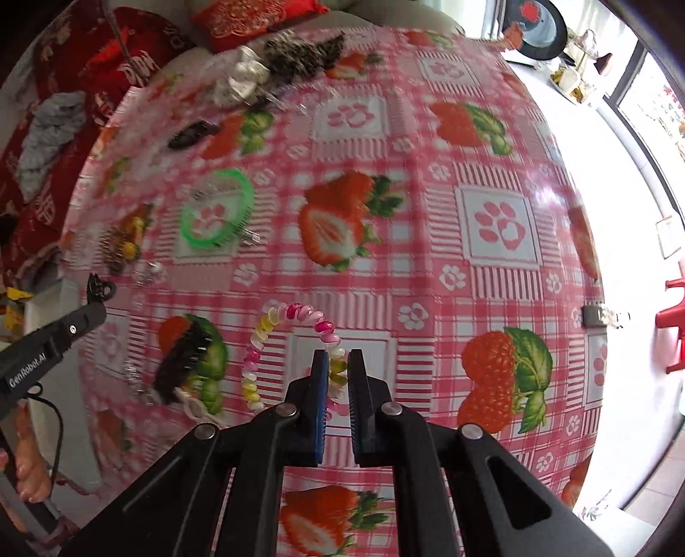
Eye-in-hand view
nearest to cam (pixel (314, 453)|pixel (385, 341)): pixel (314, 453)
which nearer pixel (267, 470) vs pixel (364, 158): pixel (267, 470)
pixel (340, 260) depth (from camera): 19.0 cm
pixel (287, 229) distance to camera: 20.3 cm
